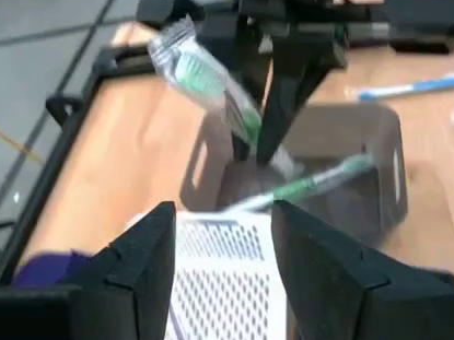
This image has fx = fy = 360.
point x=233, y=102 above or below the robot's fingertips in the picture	Above.
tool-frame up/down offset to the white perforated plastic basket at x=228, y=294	197 mm down.
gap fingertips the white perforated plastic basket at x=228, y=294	271 mm.
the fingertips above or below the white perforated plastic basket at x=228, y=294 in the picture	Above.
